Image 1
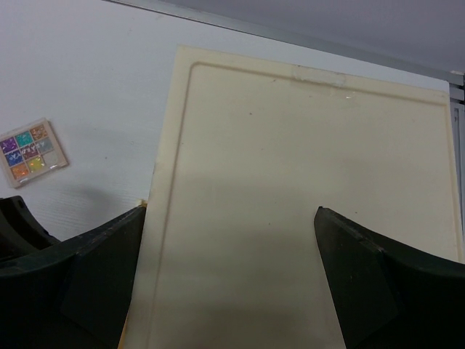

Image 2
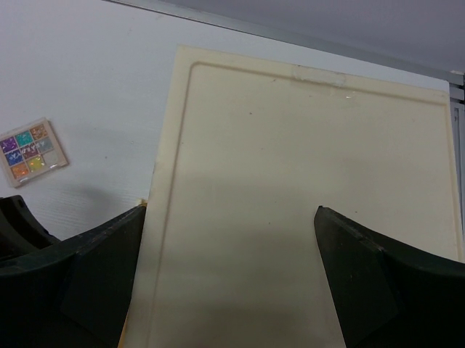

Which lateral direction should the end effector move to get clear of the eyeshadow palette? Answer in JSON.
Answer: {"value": "right"}
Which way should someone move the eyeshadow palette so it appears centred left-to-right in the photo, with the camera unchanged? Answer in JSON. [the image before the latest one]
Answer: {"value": "right"}
